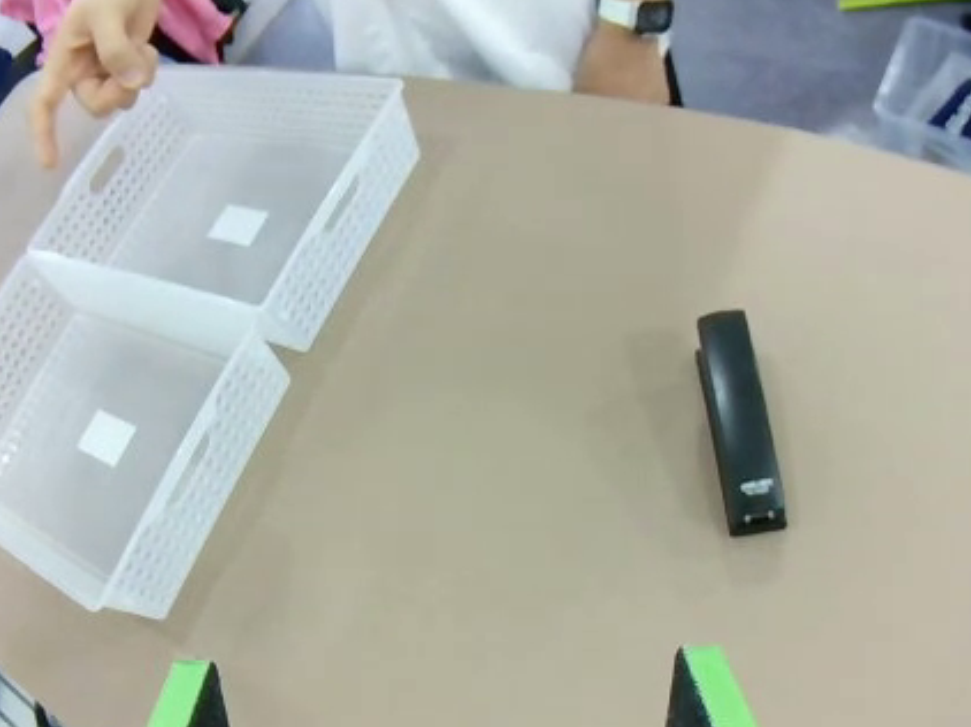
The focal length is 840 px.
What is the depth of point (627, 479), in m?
0.477
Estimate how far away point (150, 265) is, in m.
0.695
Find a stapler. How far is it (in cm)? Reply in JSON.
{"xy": [739, 424], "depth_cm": 42.0}
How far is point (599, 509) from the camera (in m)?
0.475
